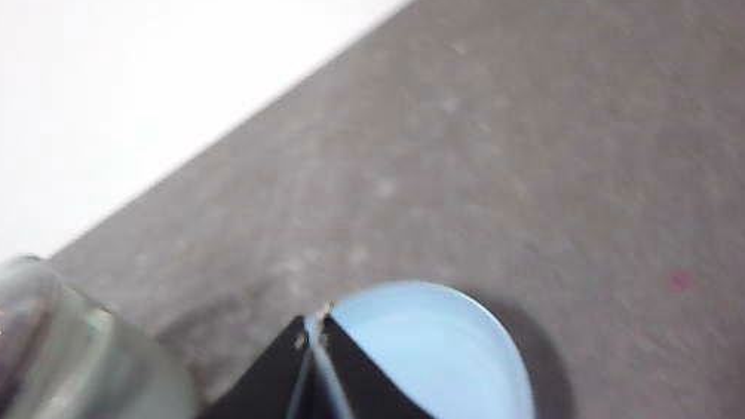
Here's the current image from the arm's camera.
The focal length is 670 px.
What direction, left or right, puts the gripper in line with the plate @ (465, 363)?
right

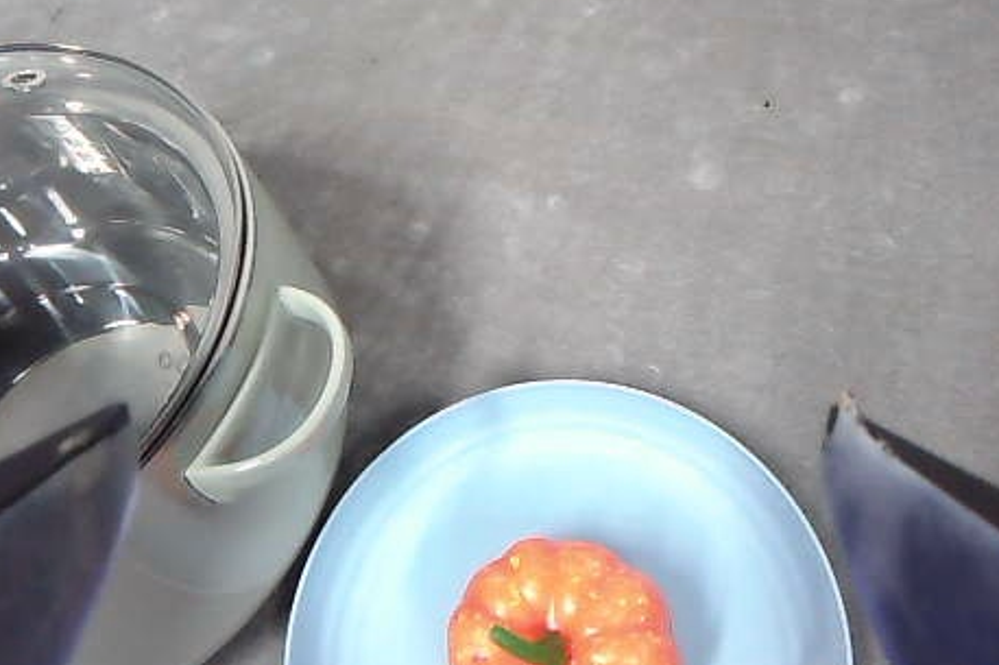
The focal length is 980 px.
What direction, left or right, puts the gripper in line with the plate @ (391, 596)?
left

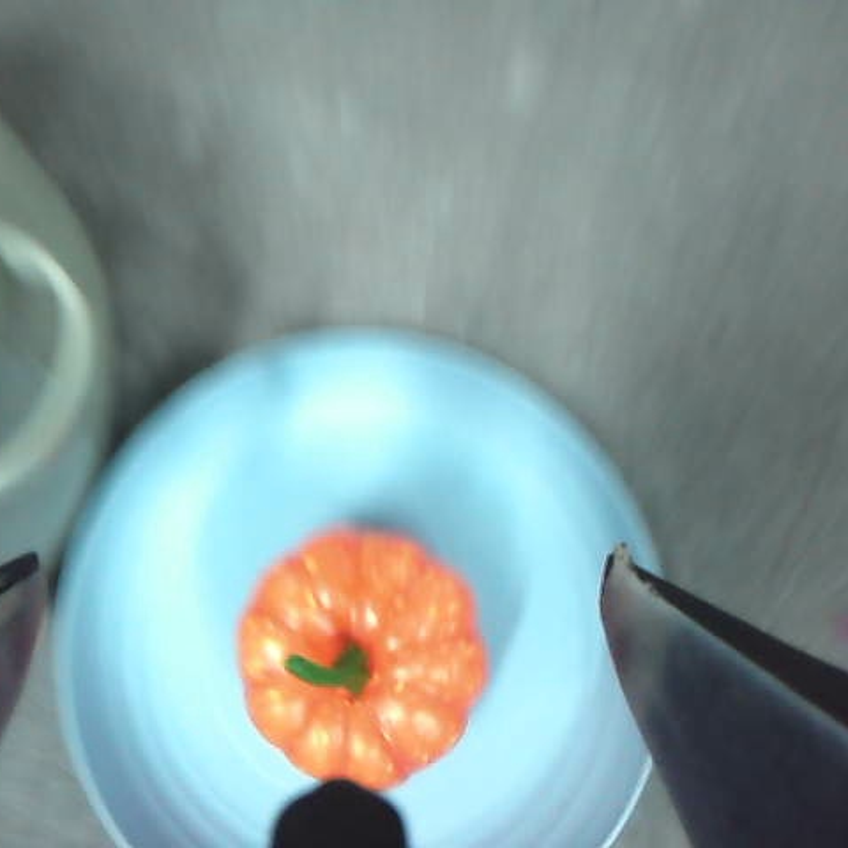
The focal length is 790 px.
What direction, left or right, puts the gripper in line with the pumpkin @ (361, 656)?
right

